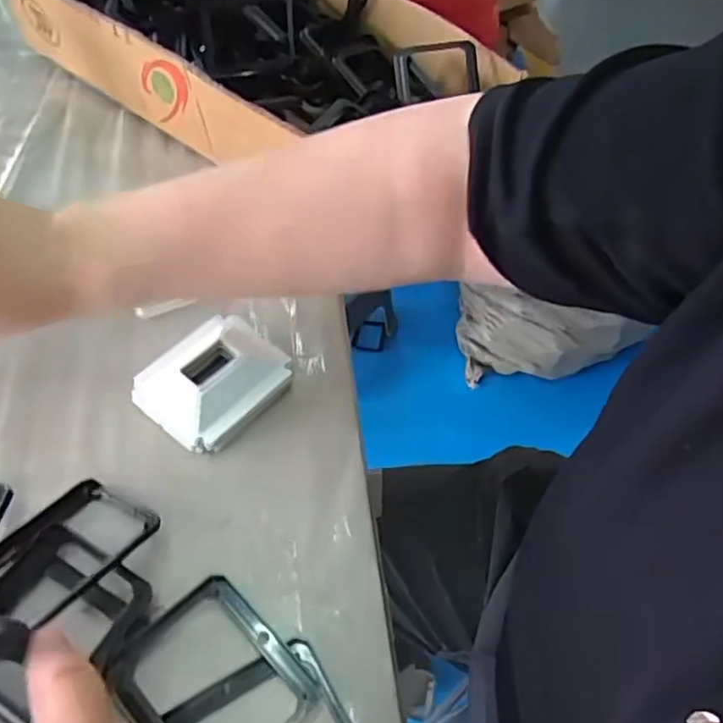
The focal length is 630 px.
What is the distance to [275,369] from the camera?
1.242ft

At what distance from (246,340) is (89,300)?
9.8 centimetres

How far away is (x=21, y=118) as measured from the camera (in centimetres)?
56.6

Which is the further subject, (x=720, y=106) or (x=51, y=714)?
(x=720, y=106)

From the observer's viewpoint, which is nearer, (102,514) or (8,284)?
(8,284)

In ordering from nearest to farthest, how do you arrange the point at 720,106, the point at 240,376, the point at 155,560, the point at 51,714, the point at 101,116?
the point at 51,714 < the point at 720,106 < the point at 155,560 < the point at 240,376 < the point at 101,116

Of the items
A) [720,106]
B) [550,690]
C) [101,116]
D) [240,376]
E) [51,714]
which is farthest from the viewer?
[101,116]

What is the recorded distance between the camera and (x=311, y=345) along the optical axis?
0.408 m

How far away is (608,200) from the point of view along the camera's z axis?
0.796 feet

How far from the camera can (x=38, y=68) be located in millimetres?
619

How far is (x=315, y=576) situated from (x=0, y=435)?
20.0 centimetres

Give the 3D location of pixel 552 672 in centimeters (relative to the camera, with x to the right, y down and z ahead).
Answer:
(8.3, 13.5, 25.9)

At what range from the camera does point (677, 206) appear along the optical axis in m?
0.227

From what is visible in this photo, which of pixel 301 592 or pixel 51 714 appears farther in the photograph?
pixel 301 592

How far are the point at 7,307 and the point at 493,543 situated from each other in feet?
1.165

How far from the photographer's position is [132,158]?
1.792ft

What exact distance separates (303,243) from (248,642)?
198mm

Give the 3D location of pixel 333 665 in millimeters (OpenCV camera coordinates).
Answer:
(-13, 147, 294)

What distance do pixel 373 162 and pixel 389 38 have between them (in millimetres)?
374

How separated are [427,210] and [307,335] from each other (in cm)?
12.9

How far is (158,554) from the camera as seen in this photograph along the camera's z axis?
0.328 metres

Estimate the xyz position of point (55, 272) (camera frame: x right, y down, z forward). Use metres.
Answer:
(-0.141, -0.040, 0.302)

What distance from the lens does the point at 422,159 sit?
30.6 centimetres
